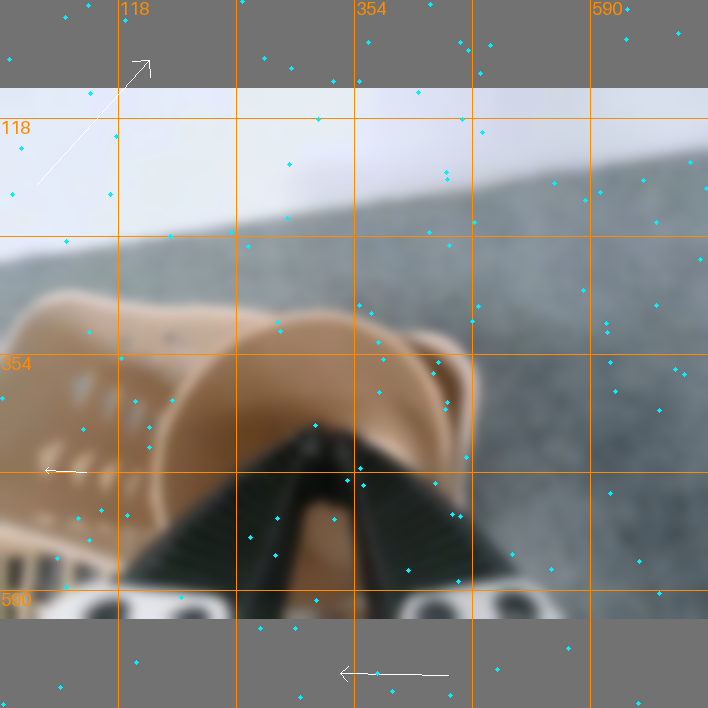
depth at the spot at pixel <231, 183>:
37.5cm
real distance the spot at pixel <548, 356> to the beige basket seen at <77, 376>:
24.5cm
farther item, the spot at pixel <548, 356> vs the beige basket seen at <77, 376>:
the spot at pixel <548, 356>
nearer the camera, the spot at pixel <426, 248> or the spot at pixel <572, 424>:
the spot at pixel <572, 424>
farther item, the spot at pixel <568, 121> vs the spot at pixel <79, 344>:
the spot at pixel <568, 121>
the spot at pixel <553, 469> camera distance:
26.6cm
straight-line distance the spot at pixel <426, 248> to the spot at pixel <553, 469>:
17.5cm
